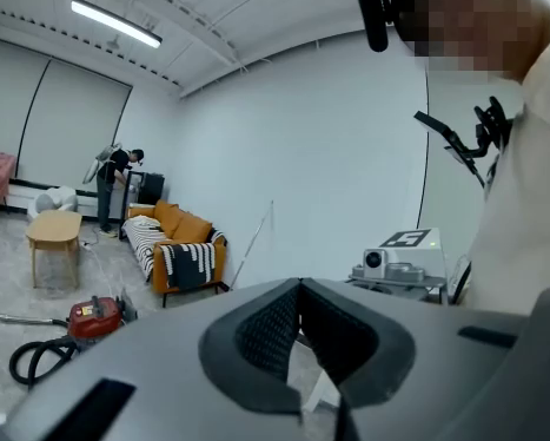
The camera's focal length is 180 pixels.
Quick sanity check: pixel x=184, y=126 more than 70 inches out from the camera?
Yes.
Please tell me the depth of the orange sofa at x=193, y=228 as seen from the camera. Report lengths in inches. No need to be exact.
73 inches, roughly.
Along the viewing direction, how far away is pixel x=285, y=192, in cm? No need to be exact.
The camera is 148 centimeters from pixel x=285, y=192.
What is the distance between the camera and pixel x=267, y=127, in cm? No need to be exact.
Estimated at 161 centimeters.
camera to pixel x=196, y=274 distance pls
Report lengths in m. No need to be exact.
Pixel x=196, y=274 sits about 1.55 meters away.
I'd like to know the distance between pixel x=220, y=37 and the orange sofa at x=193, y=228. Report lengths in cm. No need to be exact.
Roughly 232 centimeters in a straight line.
